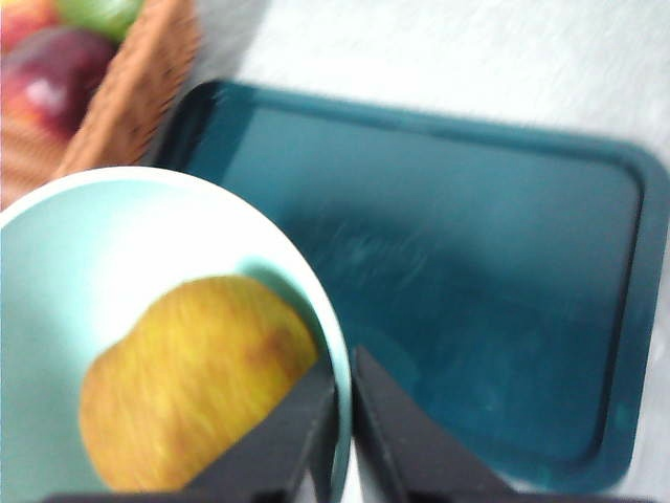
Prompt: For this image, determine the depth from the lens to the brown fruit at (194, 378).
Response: 10.8 cm

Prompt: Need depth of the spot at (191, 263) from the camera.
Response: 13.9 cm

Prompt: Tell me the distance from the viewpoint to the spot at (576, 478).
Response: 19.2 cm

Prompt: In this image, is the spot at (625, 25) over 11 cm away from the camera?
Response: yep

